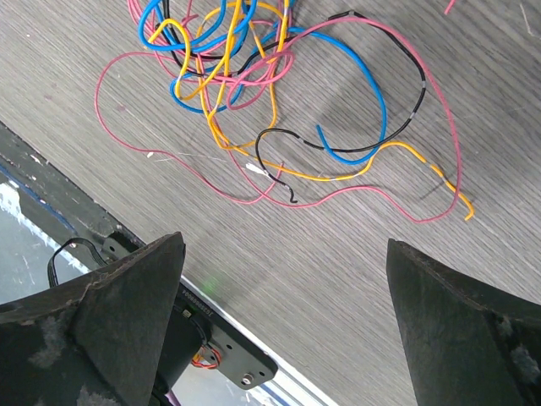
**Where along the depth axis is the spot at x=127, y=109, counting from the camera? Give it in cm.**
25.0

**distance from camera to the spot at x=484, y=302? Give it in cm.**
7.9

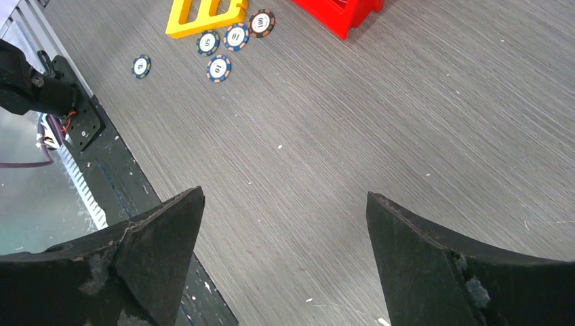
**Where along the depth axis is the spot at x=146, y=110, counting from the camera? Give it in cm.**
46.4

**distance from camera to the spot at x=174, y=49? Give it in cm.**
45.4

